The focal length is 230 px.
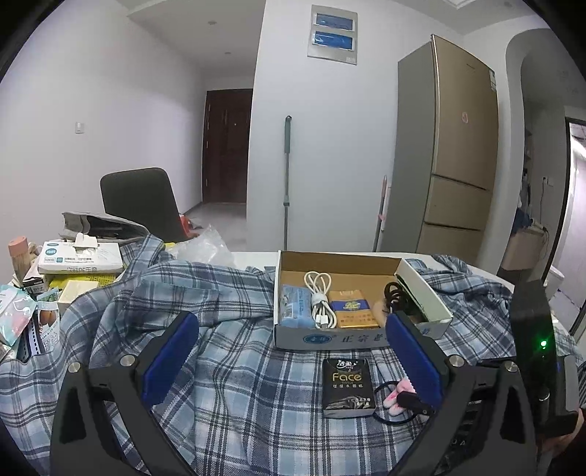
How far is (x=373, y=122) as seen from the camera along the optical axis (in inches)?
48.32

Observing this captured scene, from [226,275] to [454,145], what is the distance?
1.167 metres

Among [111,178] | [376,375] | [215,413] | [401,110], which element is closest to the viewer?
[215,413]

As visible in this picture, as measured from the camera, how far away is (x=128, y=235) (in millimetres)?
386

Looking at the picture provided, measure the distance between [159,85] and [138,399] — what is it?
9.700 feet

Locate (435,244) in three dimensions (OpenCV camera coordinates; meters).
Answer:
(0.760, -0.015, 1.025)

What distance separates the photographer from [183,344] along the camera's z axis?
87 millimetres

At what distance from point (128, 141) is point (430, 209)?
8.058 ft

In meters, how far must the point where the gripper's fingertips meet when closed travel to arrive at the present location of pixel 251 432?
0.118

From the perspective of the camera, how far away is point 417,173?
1040 mm

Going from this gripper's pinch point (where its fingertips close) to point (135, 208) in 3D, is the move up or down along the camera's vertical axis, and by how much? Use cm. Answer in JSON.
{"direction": "up", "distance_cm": 19.2}

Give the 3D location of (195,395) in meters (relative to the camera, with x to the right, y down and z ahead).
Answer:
(-0.094, 0.143, 0.168)

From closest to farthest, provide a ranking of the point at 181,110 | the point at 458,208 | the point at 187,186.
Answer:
1. the point at 458,208
2. the point at 181,110
3. the point at 187,186

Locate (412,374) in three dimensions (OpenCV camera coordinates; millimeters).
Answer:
(51, 54, 75)

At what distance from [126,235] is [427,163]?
4.065ft

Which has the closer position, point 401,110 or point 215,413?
point 215,413

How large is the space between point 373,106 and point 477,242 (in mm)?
1081

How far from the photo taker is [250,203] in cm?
140.0

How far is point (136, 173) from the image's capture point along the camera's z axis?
0.688 meters

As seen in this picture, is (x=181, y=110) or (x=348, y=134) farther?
(x=181, y=110)

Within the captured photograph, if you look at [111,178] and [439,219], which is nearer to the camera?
[111,178]

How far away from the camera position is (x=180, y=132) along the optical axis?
263.8 centimetres

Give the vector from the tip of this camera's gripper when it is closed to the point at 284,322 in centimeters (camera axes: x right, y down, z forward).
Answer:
(-0.9, 5.3, 12.2)

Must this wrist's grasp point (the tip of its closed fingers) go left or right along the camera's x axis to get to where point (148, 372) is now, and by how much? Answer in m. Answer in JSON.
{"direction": "left", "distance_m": 0.050}

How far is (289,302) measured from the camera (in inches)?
10.97

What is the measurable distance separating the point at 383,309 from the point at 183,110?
349.8 centimetres

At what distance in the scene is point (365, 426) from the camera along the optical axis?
0.149m
